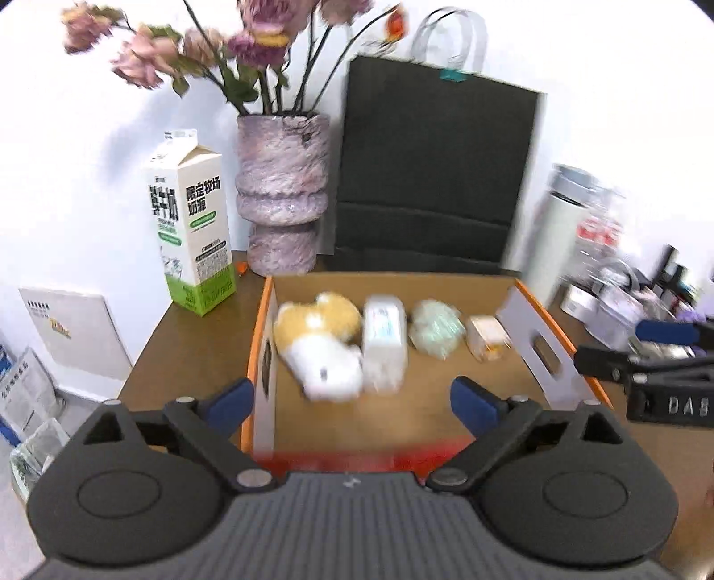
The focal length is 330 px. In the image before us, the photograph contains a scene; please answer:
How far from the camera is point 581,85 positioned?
37.7 cm

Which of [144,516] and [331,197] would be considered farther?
[331,197]

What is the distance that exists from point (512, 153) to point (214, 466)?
0.443m

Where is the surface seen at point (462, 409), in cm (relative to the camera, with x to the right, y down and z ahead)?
(4.4, 4.5, 12.7)

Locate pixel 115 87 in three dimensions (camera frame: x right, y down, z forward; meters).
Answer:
(-0.415, -0.370, 0.379)

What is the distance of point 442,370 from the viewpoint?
361mm

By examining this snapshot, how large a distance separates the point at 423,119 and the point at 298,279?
245 millimetres

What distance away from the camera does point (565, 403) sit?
0.974 feet

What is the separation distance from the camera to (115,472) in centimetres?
5.0

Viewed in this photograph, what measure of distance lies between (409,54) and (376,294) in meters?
0.346

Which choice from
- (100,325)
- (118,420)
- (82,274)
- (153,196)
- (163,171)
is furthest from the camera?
(100,325)

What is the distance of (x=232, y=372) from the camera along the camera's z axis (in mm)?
334

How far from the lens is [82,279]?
0.613 meters

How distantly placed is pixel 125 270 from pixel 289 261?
1.402 feet

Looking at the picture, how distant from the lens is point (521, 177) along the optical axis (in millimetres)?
379

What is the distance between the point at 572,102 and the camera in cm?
39.9

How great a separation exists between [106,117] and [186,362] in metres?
0.480

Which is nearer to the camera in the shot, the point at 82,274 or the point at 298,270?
the point at 298,270

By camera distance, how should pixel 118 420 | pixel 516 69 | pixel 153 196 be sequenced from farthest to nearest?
pixel 516 69 → pixel 153 196 → pixel 118 420

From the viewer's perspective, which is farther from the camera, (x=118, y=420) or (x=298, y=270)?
(x=298, y=270)

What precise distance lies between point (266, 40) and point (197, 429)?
309 mm

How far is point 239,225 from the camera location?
51.5cm

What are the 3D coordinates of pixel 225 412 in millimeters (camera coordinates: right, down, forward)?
(-47, 41, 111)
